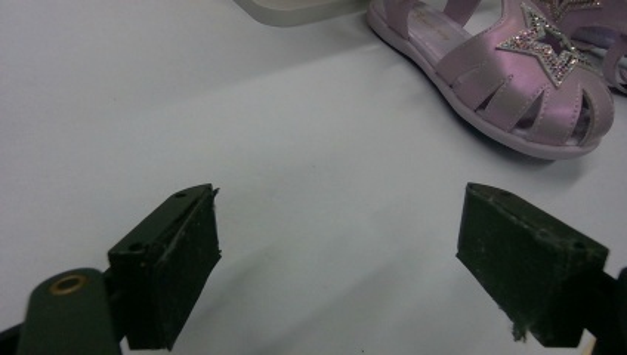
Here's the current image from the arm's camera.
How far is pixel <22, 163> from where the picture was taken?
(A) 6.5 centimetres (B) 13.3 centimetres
(B)

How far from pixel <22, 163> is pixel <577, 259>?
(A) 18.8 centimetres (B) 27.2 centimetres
(A)

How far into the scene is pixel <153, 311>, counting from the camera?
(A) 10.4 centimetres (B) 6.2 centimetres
(B)

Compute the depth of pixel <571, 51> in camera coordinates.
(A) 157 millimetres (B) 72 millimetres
(A)

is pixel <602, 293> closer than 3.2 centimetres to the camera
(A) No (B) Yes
(A)

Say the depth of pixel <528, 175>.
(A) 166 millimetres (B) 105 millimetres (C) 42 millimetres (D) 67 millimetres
(A)

